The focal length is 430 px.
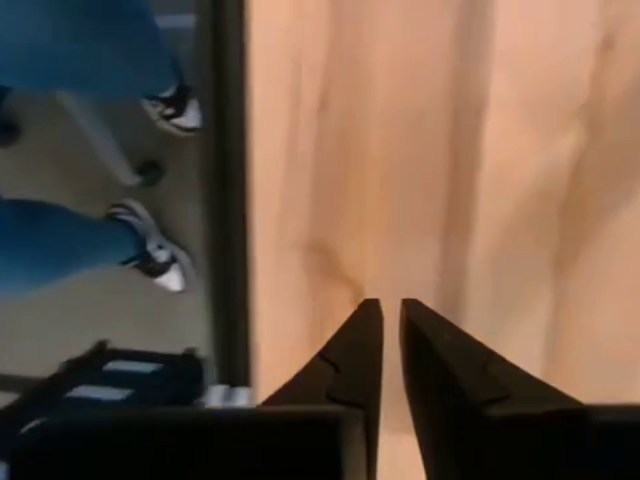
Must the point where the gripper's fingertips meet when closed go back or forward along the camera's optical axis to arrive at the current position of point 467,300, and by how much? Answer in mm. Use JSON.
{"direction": "forward", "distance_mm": 73}

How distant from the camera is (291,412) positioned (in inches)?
1.40

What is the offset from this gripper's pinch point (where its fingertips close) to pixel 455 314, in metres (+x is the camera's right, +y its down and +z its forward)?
(0.040, 0.014, 0.075)

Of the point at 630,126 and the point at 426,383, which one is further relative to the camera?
the point at 630,126

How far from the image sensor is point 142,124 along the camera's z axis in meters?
1.001

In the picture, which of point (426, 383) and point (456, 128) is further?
point (456, 128)

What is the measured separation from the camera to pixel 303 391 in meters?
0.062

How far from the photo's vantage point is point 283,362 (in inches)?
8.07

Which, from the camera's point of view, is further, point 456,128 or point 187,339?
point 187,339

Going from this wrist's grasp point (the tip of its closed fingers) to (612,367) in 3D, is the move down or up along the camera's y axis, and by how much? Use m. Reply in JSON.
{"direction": "down", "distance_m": 0.036}

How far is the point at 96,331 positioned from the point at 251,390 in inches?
47.68

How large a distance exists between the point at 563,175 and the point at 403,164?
0.063 metres

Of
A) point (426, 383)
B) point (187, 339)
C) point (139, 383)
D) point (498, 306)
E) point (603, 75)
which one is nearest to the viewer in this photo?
point (426, 383)

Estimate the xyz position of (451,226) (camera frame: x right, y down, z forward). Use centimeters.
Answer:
(5.4, -0.6, 17.5)

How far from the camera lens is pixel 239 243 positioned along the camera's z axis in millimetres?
195

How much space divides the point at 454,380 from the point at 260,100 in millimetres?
145

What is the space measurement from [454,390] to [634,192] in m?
0.144

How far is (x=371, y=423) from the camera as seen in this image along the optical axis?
0.209 feet

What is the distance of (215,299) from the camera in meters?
0.203

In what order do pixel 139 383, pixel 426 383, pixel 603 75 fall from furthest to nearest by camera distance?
1. pixel 139 383
2. pixel 603 75
3. pixel 426 383

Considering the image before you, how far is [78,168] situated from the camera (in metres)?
1.047

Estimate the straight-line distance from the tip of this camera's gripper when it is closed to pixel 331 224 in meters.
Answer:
0.082

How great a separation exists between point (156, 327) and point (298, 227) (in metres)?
1.141

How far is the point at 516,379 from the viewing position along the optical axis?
6.3 cm

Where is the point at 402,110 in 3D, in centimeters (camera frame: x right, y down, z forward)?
(3.3, -5.1, 16.8)

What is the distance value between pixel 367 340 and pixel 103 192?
1106 millimetres

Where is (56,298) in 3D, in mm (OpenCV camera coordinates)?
(-728, 161, 1250)
